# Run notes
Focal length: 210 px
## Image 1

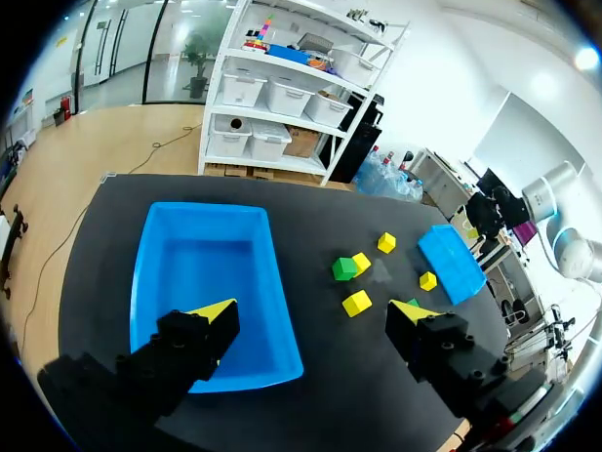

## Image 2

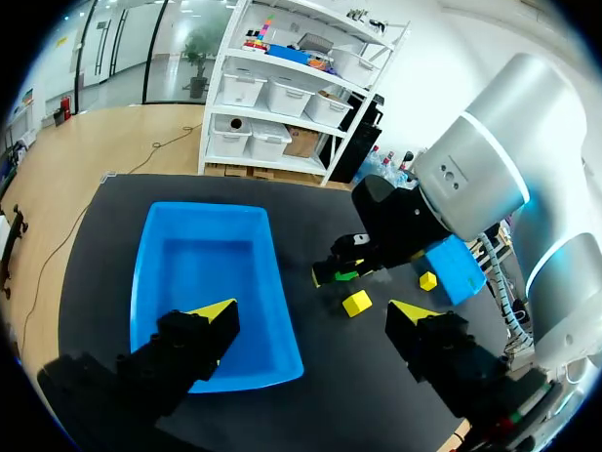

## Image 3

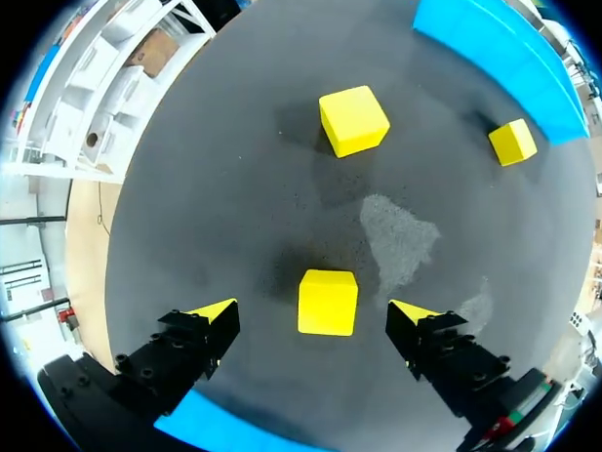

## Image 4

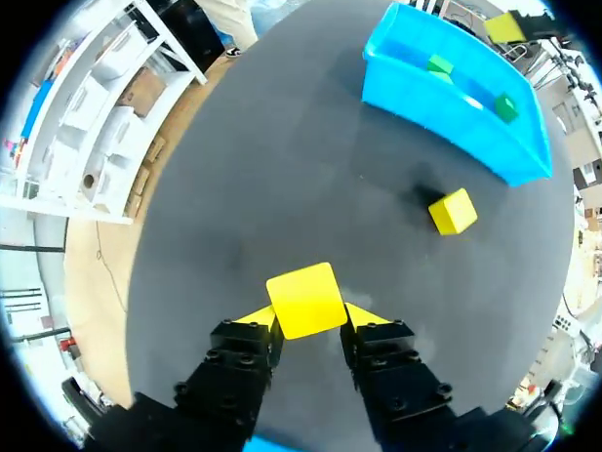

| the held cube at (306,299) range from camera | 4.0 inches. |
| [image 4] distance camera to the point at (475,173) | 6.4 inches. |
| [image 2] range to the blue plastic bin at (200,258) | 11.0 inches. |
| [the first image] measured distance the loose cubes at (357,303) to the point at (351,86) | 57.7 inches. |
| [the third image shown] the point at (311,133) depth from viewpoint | 5.1 inches. |
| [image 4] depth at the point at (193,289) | 7.7 inches. |
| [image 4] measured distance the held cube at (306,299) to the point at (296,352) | 4.6 inches. |
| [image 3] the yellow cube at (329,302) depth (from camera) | 3.9 inches. |
